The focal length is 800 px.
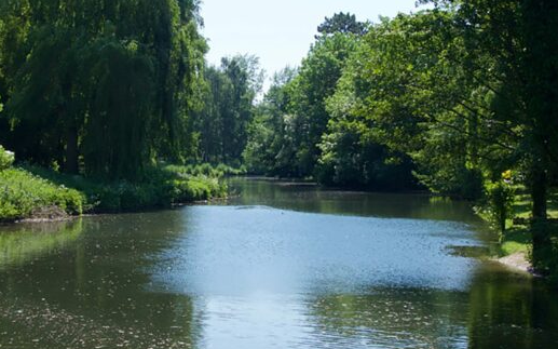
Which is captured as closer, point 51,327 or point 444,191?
point 51,327

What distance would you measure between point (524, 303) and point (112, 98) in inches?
1014

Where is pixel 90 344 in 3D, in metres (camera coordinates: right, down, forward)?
(-3.08, 2.76, 13.00)

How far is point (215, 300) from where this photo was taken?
17433 millimetres

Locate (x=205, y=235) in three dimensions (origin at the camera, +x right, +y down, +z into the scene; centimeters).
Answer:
(-284, 232, 3075)

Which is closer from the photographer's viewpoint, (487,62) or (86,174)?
(487,62)

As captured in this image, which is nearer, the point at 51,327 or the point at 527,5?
the point at 51,327

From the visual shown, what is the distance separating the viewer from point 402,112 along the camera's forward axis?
24.7 metres

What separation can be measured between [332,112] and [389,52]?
42.3 meters

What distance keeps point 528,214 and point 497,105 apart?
42.3 ft

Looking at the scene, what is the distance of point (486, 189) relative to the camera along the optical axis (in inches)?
1070

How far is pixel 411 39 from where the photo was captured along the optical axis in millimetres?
22838

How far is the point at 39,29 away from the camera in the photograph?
3912cm

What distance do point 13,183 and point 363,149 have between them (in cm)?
3698

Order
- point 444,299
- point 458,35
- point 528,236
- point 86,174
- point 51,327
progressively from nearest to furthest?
point 51,327, point 444,299, point 458,35, point 528,236, point 86,174

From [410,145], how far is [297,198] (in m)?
31.1

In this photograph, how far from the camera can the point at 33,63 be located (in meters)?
38.9

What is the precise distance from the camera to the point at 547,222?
68.7ft

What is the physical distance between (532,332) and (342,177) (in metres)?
53.5

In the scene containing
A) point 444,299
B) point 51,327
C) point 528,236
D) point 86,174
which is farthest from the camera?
point 86,174

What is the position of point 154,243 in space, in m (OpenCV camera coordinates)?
(-4.29, 2.37, 27.45)

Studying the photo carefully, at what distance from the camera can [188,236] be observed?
3019 centimetres

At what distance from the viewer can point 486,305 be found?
17395 millimetres
